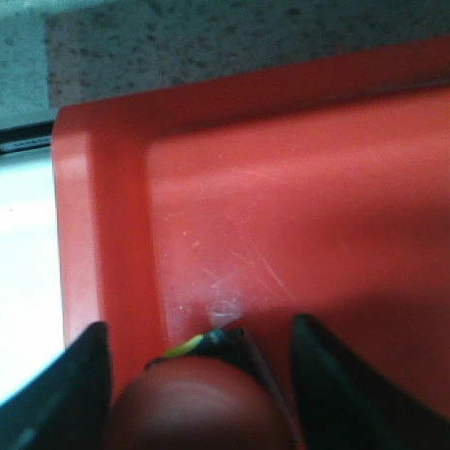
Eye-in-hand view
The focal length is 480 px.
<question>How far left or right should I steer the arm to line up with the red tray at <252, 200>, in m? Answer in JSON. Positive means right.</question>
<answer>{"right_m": 0.016}</answer>
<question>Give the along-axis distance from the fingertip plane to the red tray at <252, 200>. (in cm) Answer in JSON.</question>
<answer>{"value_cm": 6.9}</answer>
